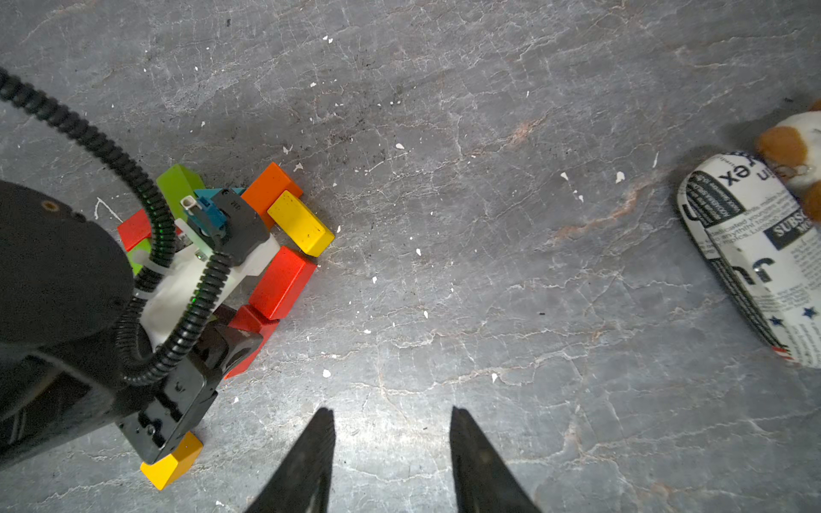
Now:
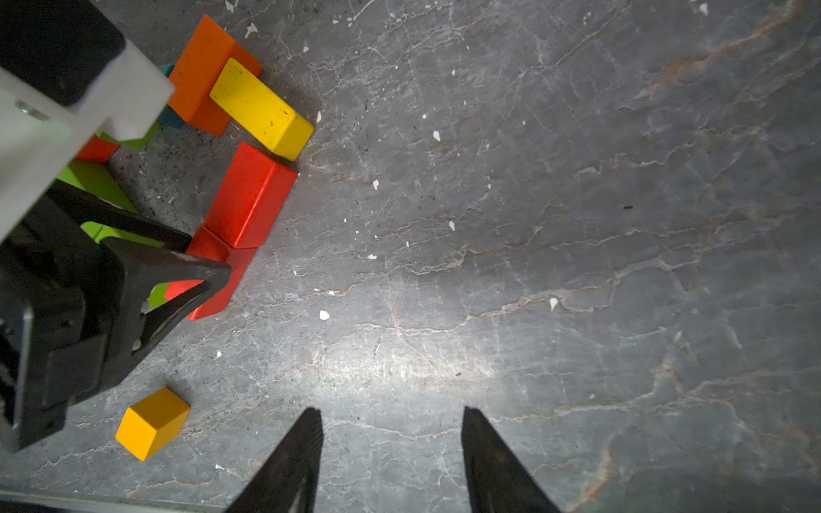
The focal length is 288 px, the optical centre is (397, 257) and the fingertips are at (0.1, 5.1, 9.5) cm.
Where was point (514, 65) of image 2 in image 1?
[470, 214]
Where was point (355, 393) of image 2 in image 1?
[345, 440]
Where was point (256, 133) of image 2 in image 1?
[297, 240]
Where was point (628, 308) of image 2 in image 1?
[544, 385]
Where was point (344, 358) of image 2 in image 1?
[338, 410]
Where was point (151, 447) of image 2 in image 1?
[169, 478]
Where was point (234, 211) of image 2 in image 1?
[272, 294]
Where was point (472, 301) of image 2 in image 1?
[438, 371]
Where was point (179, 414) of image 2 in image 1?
[195, 450]
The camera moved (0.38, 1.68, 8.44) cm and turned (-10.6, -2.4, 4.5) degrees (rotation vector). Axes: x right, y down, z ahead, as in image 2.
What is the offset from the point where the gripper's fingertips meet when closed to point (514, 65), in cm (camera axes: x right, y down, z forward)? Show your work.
Match in image 1: (470, 214)
Lens distortion: small, but non-square pixels can throw off triangulation
Depth by eye ≈ 18.0 cm
Right of the camera ≈ 7.4 cm
Down from the camera ≈ -11.2 cm
From the fingertips = (right, down, depth) - fingertips = (7.4, -11.2, 18.0) - (0.1, 5.1, 9.5) = (7.3, -16.3, 8.5) cm
Would the fingertips close on that exact spot? no
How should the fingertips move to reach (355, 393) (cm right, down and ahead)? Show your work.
Match in image 1: (345, 440)
Lens distortion: small, but non-square pixels can throw off triangulation
Depth by eye ≈ 21.4 cm
Right of the camera ≈ -3.1 cm
Down from the camera ≈ 9.5 cm
From the fingertips = (right, down, depth) - fingertips = (-3.1, 9.5, 21.4) - (0.1, 5.1, 9.5) = (-3.2, 4.4, 11.9) cm
Would the fingertips close on that exact spot? no
